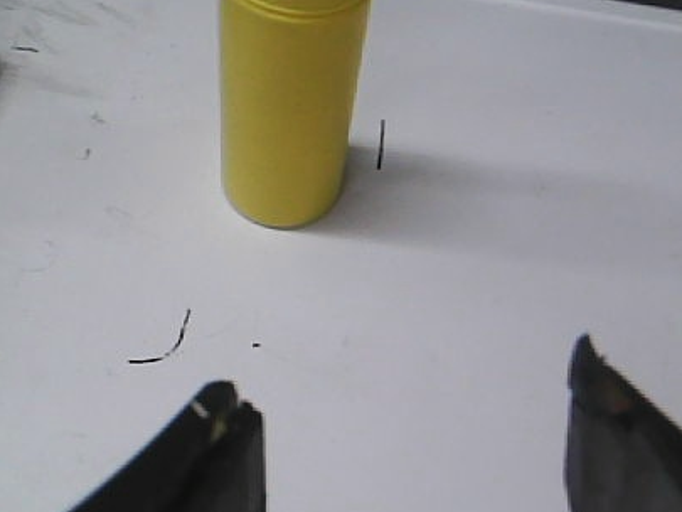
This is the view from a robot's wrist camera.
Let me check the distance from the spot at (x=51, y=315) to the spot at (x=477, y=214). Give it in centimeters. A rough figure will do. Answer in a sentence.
Between the spot at (x=51, y=315) and the spot at (x=477, y=214), the distance is 22cm.
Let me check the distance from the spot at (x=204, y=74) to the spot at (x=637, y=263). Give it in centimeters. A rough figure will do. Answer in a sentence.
Between the spot at (x=204, y=74) and the spot at (x=637, y=263), the distance is 27cm.
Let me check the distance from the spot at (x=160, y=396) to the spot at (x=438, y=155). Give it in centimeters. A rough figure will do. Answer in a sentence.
Between the spot at (x=160, y=396) and the spot at (x=438, y=155), the distance is 20cm.
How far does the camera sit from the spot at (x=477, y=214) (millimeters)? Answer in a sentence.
The camera sees the spot at (x=477, y=214) at a depth of 451mm.
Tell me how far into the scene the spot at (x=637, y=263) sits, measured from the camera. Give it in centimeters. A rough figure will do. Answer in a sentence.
The spot at (x=637, y=263) is at a depth of 44cm.
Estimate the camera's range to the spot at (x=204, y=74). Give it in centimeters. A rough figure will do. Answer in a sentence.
The depth of the spot at (x=204, y=74) is 49cm.
